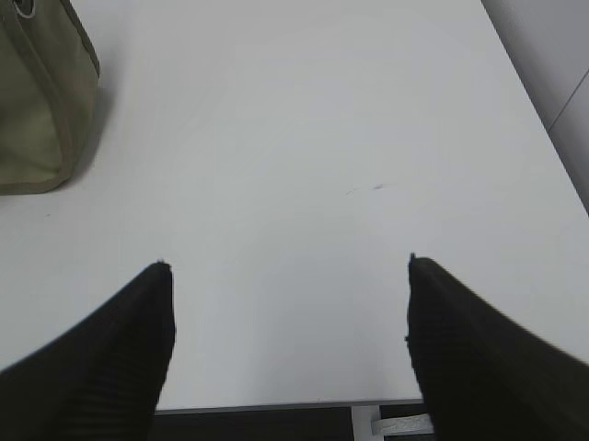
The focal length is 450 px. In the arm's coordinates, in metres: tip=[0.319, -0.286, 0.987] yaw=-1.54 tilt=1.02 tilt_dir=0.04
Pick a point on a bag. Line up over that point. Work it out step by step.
Bag: at (50, 69)
Where the gripper would land: (293, 427)
Gap right in the picture: about -0.197 m
Gap up in the picture: about 0.263 m
Picture right, in the arm's axes = (cos(yaw), sin(yaw)) = (cos(-1.54), sin(-1.54)) = (0.031, -1.000)
Picture up, in the arm's axes = (-sin(yaw), cos(yaw)) = (1.000, 0.031)
Move = gap right * picture right + gap up * picture up = -0.197 * (0.031, -1.000) + 0.263 * (1.000, 0.031) = (0.257, 0.205) m
Goal = tip + move = (0.319, -0.286) + (0.257, 0.205) = (0.576, -0.081) m
Length of the move = sqrt(0.257^2 + 0.205^2) = 0.329 m
Lined up to begin with (within 0.02 m)? 0.329 >= 0.02, so no
